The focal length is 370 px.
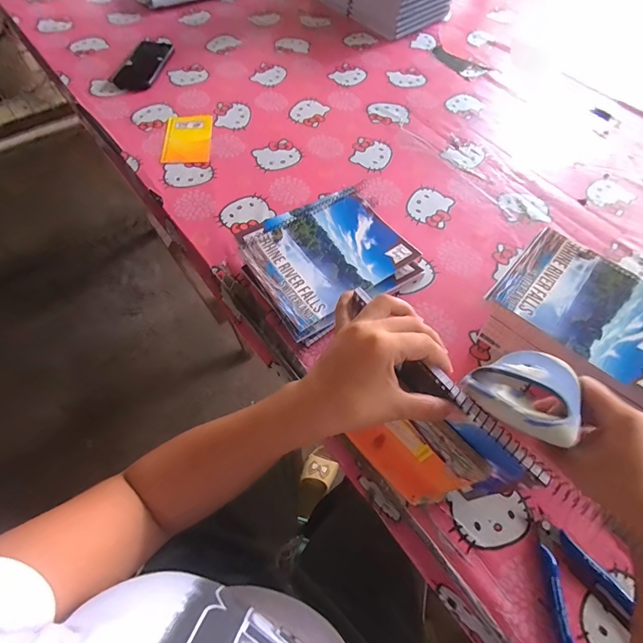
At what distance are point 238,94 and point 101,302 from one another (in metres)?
1.053

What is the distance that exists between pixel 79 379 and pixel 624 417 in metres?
1.580

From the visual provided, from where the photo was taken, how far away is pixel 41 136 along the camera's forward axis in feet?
4.354

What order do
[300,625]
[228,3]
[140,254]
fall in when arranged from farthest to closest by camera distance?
[140,254]
[228,3]
[300,625]

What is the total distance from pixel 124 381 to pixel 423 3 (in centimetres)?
150.5

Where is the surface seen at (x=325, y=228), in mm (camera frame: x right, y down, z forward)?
(6, -130, 511)

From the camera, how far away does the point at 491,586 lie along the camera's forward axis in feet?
1.122

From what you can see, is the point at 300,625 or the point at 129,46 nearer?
the point at 300,625

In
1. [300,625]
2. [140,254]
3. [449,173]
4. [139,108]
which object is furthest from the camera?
[140,254]

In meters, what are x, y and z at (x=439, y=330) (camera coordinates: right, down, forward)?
(0.156, 0.012, 0.485)

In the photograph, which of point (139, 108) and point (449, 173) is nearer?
point (449, 173)

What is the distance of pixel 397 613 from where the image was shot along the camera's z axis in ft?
1.584

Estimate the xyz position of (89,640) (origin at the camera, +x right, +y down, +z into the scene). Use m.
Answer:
(-0.105, 0.145, 0.168)

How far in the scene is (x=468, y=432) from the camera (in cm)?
29.9

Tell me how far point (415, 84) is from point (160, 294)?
1.211 m

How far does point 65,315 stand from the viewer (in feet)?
4.565

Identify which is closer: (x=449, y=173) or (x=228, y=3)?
(x=449, y=173)

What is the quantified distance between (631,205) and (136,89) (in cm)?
95.0

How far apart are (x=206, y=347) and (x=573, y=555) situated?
4.585 ft

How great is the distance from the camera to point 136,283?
1.536 metres

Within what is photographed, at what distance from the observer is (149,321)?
1481 mm

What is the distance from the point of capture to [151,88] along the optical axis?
72.1 cm

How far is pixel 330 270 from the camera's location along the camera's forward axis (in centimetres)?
47.8
